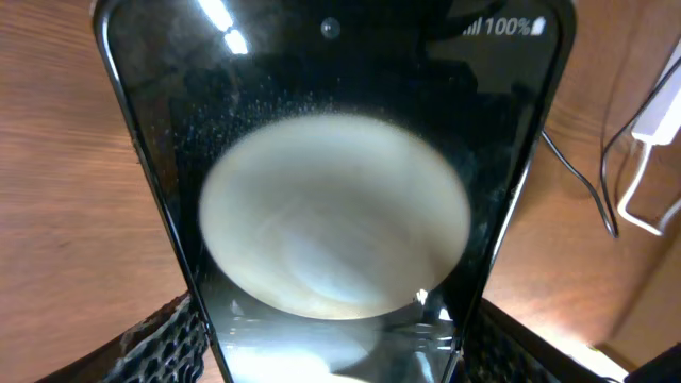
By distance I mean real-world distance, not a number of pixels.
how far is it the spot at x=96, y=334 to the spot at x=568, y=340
71.9cm.
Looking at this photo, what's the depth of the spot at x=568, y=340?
61.9cm.
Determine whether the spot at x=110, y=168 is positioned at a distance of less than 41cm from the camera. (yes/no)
Yes.
